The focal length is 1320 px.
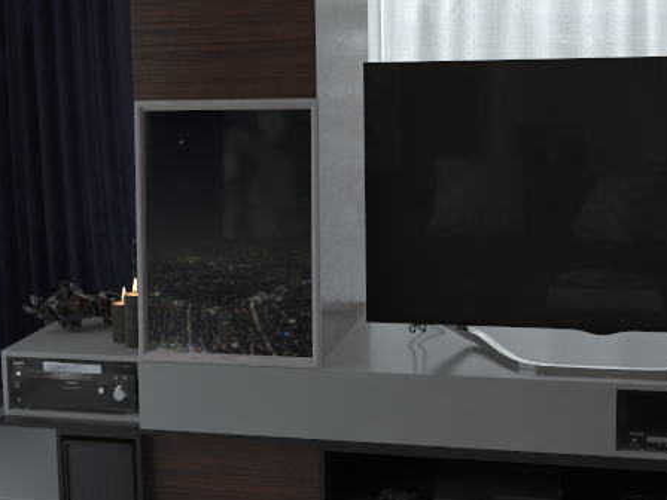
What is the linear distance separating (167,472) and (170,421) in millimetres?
175

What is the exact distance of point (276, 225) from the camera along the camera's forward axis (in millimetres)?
3428

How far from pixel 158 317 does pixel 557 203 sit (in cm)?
109

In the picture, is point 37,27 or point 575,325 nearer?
point 575,325

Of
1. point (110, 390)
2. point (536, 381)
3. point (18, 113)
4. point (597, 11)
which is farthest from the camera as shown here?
point (18, 113)

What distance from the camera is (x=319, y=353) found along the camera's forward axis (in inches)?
135

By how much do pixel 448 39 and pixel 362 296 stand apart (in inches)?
47.4

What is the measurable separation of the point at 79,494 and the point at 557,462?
1304 mm

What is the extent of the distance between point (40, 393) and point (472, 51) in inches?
82.0

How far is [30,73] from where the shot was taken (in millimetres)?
5029

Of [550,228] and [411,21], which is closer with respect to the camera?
[550,228]

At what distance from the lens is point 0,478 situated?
13.5 ft

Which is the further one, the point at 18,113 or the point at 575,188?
the point at 18,113

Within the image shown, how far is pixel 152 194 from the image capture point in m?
3.48

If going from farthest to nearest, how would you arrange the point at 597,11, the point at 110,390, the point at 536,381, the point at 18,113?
the point at 18,113 → the point at 597,11 → the point at 110,390 → the point at 536,381

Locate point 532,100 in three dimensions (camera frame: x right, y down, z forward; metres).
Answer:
(0.51, -0.38, 3.42)

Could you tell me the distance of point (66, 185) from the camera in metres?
5.01

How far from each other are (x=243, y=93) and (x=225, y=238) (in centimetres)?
39

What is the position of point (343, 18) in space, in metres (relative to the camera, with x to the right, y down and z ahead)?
(0.03, -0.65, 3.71)

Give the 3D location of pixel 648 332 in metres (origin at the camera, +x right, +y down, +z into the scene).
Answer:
(0.89, 0.23, 3.83)

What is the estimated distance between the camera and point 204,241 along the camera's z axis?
3469 millimetres

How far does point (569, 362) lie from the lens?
3496mm

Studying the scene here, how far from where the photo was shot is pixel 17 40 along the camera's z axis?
495 centimetres
